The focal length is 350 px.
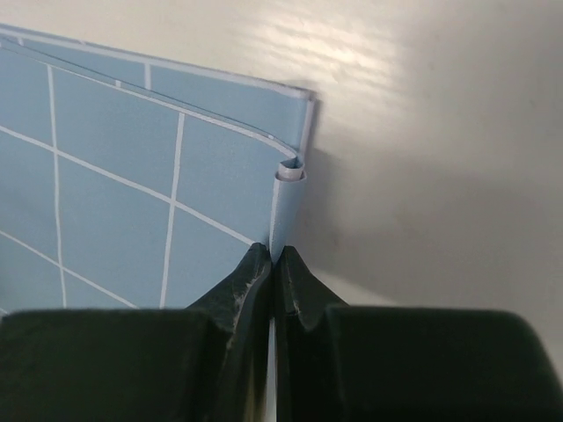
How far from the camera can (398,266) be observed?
141 mm

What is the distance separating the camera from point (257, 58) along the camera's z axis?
0.134 meters

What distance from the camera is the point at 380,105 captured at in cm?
12.3

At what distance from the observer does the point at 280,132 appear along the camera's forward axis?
0.138 m

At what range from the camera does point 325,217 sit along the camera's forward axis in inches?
5.75

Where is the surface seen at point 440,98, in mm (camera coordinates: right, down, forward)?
(54, -37, 115)

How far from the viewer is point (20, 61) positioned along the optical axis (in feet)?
0.586

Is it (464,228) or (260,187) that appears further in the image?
(260,187)

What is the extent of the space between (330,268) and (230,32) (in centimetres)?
10.6

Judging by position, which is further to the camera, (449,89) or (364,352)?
(449,89)

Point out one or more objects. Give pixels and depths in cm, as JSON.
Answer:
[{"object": "blue placemat", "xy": [106, 176], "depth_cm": 18.5}]

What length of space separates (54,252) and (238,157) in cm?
16.3

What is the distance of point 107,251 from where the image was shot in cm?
20.6

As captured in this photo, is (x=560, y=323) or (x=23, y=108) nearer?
(x=560, y=323)

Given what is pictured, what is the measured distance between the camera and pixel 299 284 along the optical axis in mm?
96

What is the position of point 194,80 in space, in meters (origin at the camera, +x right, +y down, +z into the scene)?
(-0.036, -0.054, 0.145)

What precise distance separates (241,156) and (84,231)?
0.409 ft

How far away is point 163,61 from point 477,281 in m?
0.157
